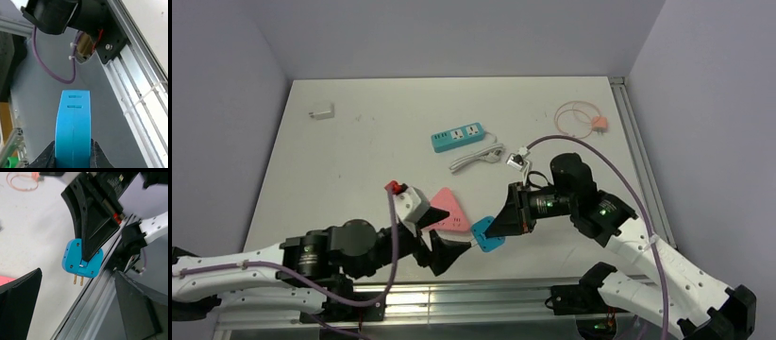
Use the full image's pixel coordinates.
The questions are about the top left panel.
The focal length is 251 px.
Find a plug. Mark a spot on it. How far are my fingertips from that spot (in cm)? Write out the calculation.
Where the fingertips would meet: at (74, 145), depth ≈ 14.9 cm
Plug: at (72, 147), depth ≈ 11.2 cm
Forward = object depth - fingertip depth = 11.2 - 14.9 = -3.7 cm
Right of the fingertips ≈ 0.0 cm
Down from the fingertips ≈ -0.4 cm
Straight-line distance = √(forward² + right² + down²) = √((-3.7)² + 0.0² + (-0.4)²) = 3.7 cm
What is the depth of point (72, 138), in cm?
11.3
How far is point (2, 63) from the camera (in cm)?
93.5
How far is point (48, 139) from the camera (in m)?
0.669
